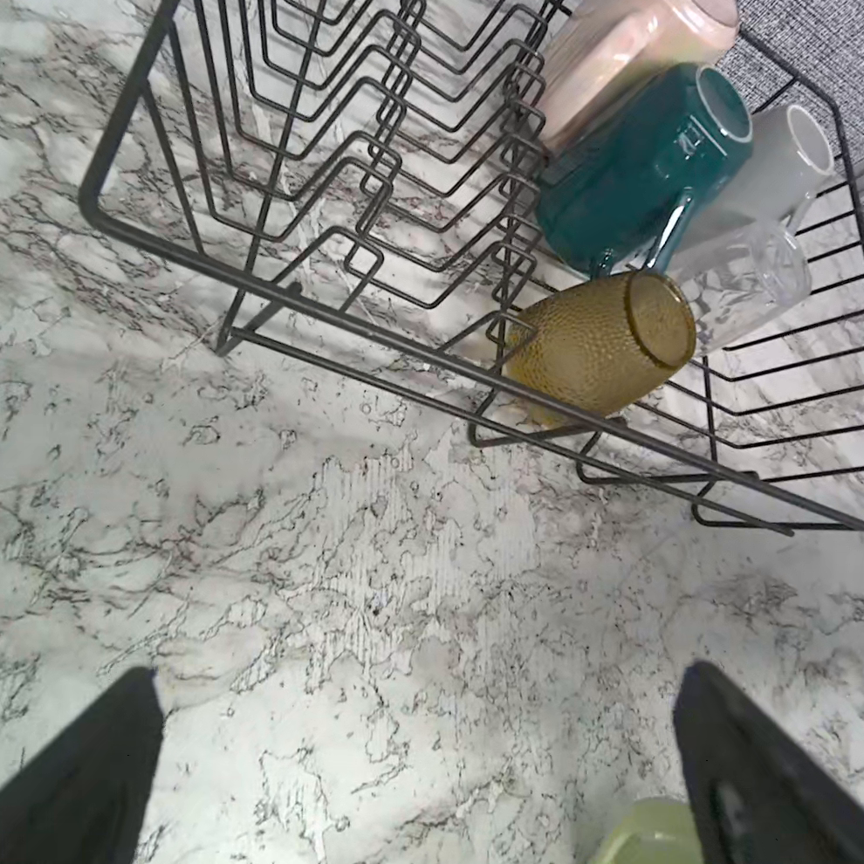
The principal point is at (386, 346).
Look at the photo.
(1) Relative to the gripper's fingertips, what are the x, y and z of the amber tumbler? Camera axes x right, y up, z forward; units centimeters.
Solution: (9.6, 6.3, 18.7)
(2) Relative to the point where the closed fingertips meet, find the position of the dark teal mug along the camera axes x right, y up, z forward. Give the answer in centimeters.
Solution: (12.3, 14.6, 24.4)
